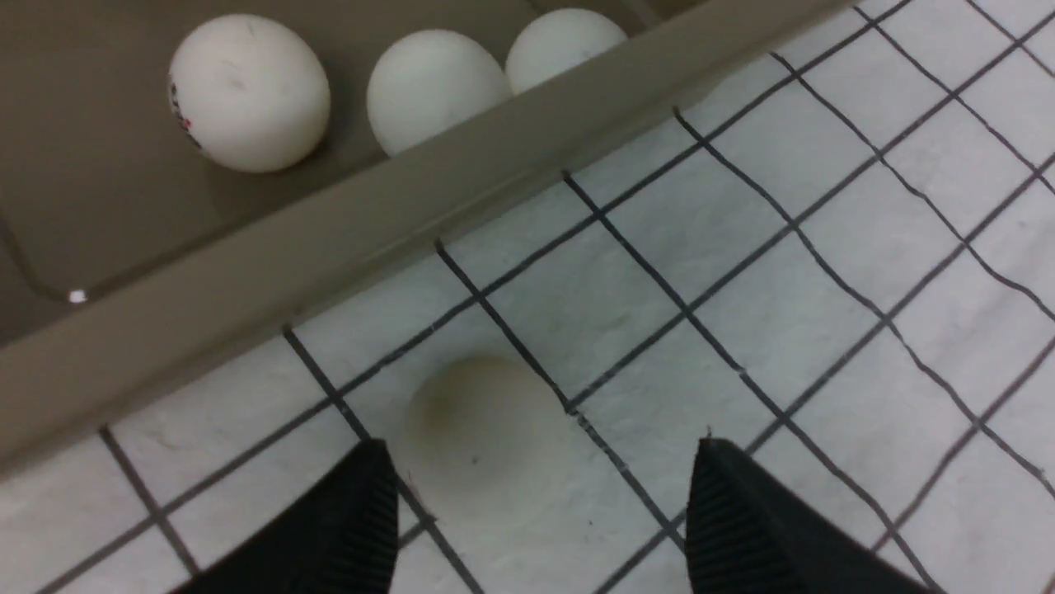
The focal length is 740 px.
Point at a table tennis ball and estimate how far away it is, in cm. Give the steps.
Position in the image: (247, 75)
Endpoints: (190, 137), (309, 48)
Apparent span = √((309 - 190)² + (137 - 48)²) = 149 px
Actual span ≈ 3.9 cm
Distance = focal length · actual span / apparent span = 740 · 3.9 / 149 = 19.4 cm
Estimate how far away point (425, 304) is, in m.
0.21
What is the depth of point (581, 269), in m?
0.22
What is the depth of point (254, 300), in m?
0.11
